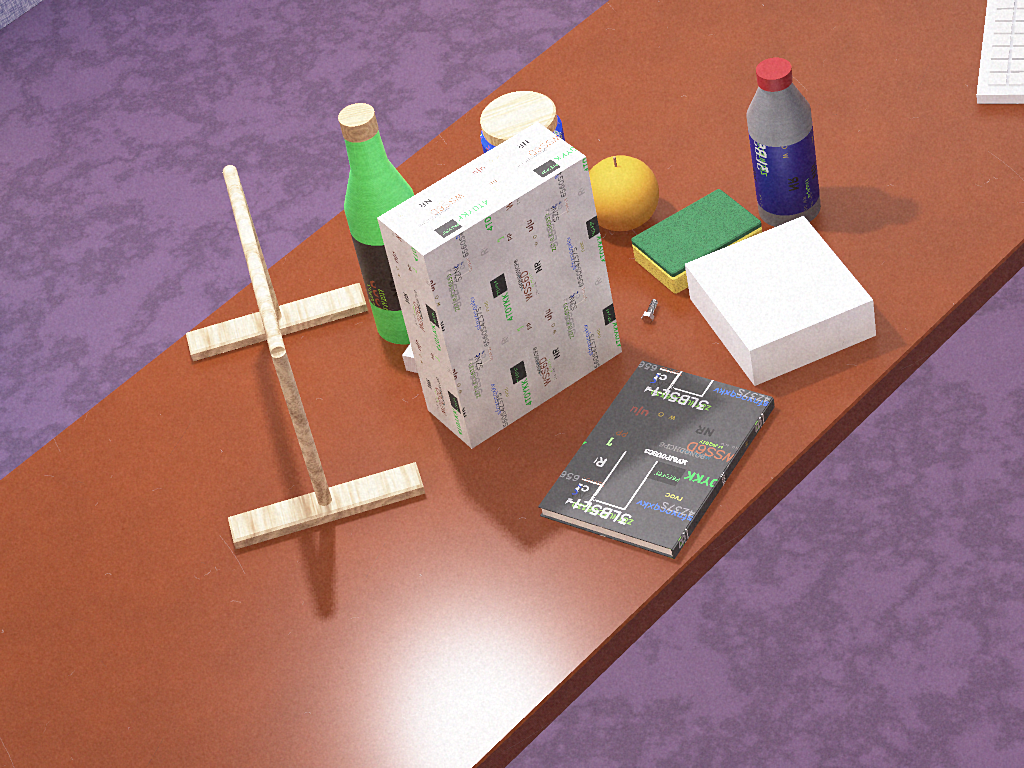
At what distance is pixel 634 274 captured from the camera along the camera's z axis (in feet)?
7.24

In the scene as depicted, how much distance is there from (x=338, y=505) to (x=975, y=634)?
1102 millimetres

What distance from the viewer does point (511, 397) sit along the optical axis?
208.2 cm

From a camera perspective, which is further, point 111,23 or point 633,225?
point 111,23

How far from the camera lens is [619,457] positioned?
6.676 ft

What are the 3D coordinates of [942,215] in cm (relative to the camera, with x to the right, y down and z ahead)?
(37.5, -14.7, 219.6)

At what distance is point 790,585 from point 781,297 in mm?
962

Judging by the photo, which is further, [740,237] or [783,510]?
[783,510]

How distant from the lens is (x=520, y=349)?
6.755 feet

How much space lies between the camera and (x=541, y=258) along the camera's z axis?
79.49 inches

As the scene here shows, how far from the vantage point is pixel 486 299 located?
2.00 metres

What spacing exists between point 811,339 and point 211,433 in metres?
0.51

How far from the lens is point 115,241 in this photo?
12.044ft

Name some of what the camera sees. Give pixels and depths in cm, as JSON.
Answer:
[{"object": "book", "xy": [657, 458], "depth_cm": 202.7}, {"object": "bottle", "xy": [782, 147], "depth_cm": 215.3}]

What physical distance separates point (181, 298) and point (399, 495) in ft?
5.14

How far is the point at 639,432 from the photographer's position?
6.730ft

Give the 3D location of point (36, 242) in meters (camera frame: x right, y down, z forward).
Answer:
(-0.697, -0.207, 3.700)
